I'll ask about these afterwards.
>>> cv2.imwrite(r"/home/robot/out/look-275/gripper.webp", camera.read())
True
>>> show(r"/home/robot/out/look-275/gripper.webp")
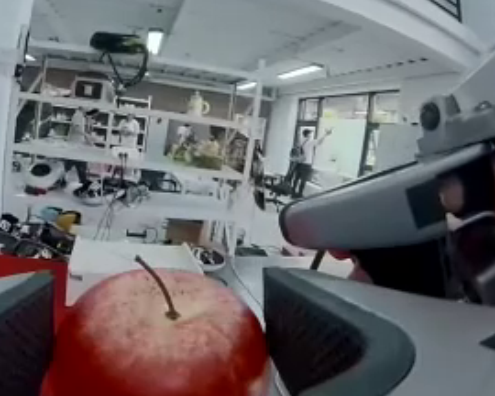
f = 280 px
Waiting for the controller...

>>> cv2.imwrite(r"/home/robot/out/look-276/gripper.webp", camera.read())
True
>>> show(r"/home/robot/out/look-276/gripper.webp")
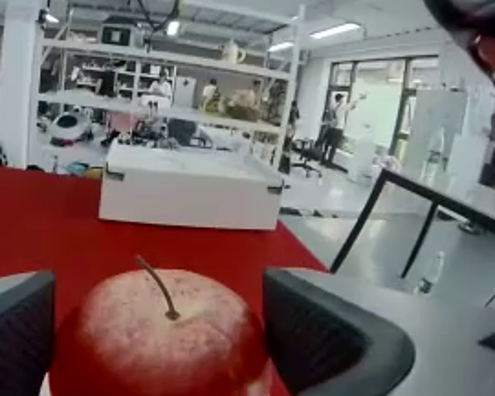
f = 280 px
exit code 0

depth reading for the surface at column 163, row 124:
3.1 meters
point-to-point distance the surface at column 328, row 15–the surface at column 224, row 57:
2.9 meters
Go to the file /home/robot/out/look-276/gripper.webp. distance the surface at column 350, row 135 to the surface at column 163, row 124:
4.4 meters
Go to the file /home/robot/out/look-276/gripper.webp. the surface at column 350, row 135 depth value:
6.0 meters
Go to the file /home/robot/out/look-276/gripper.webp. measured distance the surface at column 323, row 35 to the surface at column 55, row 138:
4.6 meters
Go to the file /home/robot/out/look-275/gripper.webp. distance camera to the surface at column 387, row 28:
2.6 meters
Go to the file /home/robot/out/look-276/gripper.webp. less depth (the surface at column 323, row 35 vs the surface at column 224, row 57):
the surface at column 224, row 57
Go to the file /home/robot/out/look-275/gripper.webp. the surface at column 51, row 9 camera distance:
2.8 meters
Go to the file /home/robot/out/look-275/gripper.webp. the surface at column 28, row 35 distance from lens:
1.4 meters
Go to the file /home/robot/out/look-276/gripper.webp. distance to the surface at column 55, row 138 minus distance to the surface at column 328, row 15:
-2.1 meters
